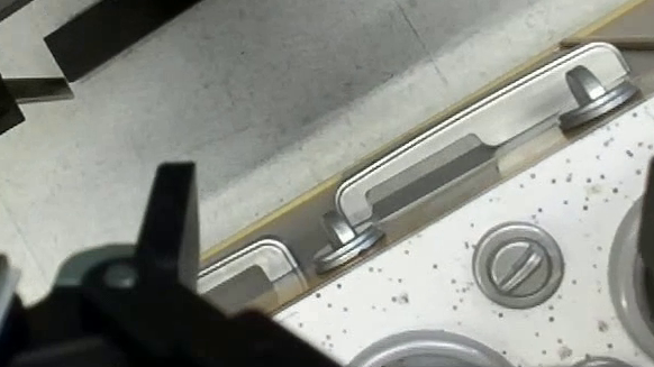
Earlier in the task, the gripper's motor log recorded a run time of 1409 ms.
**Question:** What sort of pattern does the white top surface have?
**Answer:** It is speckled with small dark dots and flecks.

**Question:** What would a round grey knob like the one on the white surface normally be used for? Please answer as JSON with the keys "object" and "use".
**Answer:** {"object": "round grey knob", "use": "turning by hand to adjust a control"}

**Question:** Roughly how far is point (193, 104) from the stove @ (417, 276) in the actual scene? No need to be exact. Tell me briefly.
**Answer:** The direct distance between point (193, 104) and the stove @ (417, 276) works out to 65 cm.

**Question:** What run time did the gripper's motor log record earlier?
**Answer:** The motor log recorded a run time of 1409 ms.

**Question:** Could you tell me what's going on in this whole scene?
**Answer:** The camera looks down at an angle on what seems to be a play kitchen or stove, with a pale top, grey circular shapes and silvery knobs along its front. A light-coloured floor is visible beyond it. Dark gripper parts reach in from the lower left.

